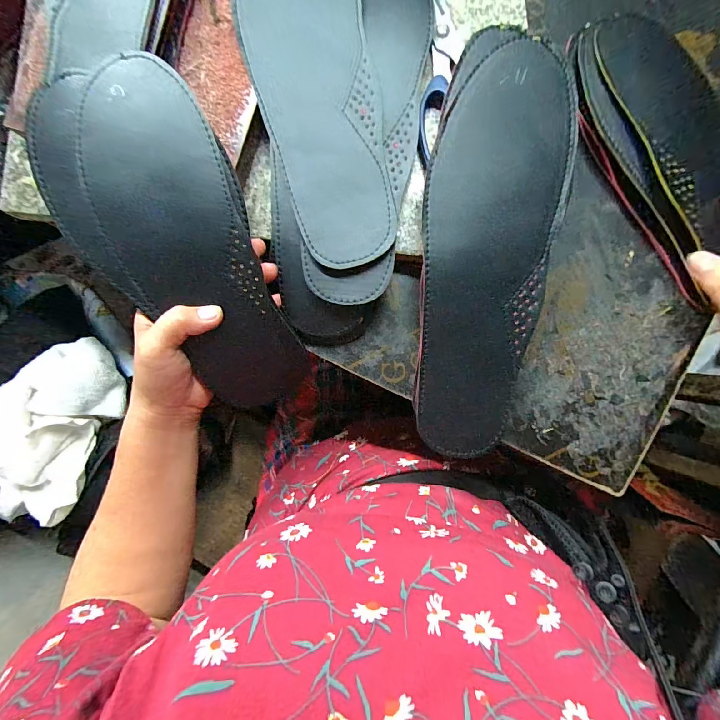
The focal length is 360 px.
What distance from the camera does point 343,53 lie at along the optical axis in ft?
0.845

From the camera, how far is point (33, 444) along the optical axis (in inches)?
16.41

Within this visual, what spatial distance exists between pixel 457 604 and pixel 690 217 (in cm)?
30.3

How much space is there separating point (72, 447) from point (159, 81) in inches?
16.64

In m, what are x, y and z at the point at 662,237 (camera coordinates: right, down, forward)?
(0.226, -0.091, 0.271)

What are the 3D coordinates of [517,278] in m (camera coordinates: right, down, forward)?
(0.113, -0.059, 0.261)

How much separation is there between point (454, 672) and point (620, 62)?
16.26 inches

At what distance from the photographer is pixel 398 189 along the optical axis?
0.857 ft

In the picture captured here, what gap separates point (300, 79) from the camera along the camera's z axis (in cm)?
25.8

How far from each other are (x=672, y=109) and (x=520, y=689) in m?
0.396

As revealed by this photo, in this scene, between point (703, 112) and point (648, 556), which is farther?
point (648, 556)

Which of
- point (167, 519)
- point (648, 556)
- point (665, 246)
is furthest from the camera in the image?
point (648, 556)

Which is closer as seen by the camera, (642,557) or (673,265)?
(673,265)

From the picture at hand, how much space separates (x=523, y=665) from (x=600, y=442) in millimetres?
167

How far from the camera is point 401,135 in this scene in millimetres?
260

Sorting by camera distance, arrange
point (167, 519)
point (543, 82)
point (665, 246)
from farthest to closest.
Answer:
point (167, 519) → point (665, 246) → point (543, 82)

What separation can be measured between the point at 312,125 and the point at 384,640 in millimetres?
325

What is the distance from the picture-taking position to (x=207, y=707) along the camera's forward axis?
158mm

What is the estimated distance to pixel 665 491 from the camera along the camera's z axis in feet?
2.645

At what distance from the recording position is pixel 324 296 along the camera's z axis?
26.6cm

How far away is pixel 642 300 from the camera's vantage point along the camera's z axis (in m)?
0.282

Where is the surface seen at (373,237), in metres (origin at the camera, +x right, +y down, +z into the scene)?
(0.010, -0.088, 0.260)

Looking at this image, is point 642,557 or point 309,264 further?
point 642,557
